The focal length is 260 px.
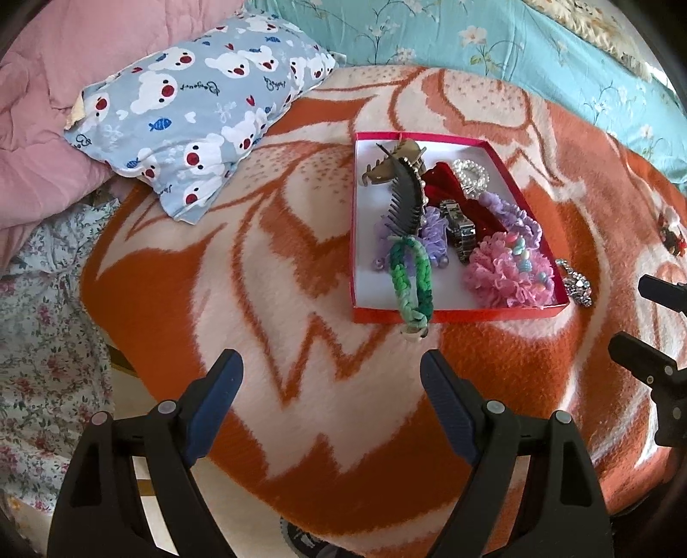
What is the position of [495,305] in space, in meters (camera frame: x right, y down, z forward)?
(0.140, 0.021, 0.193)

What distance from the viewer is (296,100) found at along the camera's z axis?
0.48 m

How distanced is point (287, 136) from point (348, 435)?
1.457ft

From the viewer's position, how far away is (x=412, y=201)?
23.7cm

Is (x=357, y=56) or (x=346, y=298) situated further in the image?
(x=357, y=56)

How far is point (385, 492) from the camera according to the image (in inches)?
6.05

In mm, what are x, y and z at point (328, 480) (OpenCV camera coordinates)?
(-2, 164, 174)

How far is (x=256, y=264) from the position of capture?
0.870 ft

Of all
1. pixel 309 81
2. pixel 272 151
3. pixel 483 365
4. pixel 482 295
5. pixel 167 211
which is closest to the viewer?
pixel 483 365

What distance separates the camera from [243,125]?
0.34 metres

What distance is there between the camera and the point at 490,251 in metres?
0.21

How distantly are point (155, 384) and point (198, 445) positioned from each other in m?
0.24

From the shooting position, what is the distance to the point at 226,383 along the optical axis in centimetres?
9.0

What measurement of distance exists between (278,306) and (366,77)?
54.7 cm

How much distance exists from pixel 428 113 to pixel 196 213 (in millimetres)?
432

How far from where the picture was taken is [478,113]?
1.263 feet

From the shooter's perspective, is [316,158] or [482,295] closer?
[482,295]

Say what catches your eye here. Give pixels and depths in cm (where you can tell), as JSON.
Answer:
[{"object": "red tray", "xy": [454, 315], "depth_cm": 19.2}, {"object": "green braided band", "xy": [411, 283]}, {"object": "orange-and-cream blanket", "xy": [300, 266], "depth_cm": 25.5}, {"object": "watch", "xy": [462, 229], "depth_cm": 22.5}]
